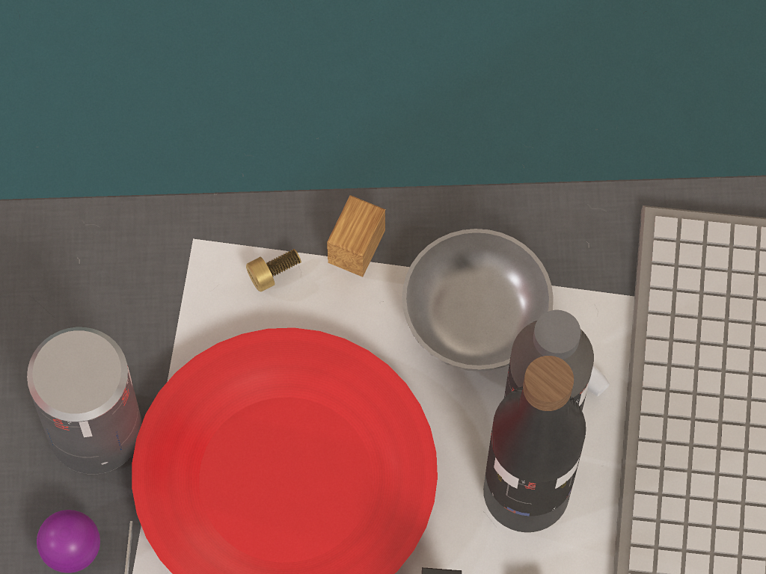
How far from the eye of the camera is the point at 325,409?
1750mm

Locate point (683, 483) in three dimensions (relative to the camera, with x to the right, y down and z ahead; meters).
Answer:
(0.206, 0.135, 1.718)

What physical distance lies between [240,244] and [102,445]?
0.202 meters

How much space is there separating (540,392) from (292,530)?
276mm

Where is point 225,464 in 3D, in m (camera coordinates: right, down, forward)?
(-0.109, 0.123, 1.735)

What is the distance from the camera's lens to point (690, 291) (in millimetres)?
1774

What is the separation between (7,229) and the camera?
5.920 feet

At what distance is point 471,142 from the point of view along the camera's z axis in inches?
103.42

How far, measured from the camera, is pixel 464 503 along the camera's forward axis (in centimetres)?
173.0

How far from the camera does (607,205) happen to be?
5.953 feet

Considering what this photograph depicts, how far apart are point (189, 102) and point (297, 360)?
93.4 cm

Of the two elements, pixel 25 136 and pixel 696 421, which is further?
pixel 25 136

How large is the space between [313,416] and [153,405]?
11.2 cm

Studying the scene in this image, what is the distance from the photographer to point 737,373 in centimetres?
175.2

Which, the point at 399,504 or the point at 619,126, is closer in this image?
the point at 399,504

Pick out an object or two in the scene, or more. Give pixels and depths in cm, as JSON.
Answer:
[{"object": "block", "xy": [356, 235], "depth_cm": 175.9}, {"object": "bowl", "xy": [474, 297], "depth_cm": 178.2}]

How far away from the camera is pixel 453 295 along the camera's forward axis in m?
1.783

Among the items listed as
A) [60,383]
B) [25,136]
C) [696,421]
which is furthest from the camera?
[25,136]
